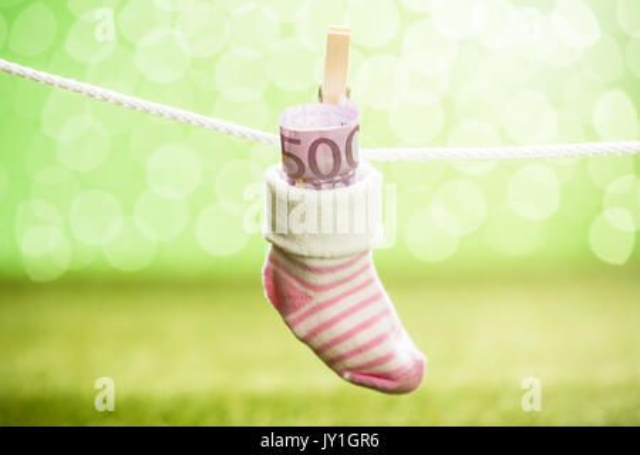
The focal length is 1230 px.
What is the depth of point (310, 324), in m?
0.497
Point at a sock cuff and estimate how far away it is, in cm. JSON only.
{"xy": [323, 215], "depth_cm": 46.9}
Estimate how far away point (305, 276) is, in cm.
49.0
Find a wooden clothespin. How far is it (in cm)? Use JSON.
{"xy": [336, 64], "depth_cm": 46.4}
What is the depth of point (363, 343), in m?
0.492
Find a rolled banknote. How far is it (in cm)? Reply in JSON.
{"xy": [320, 144], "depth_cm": 45.3}
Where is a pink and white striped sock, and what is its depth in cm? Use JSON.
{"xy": [337, 292], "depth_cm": 49.0}
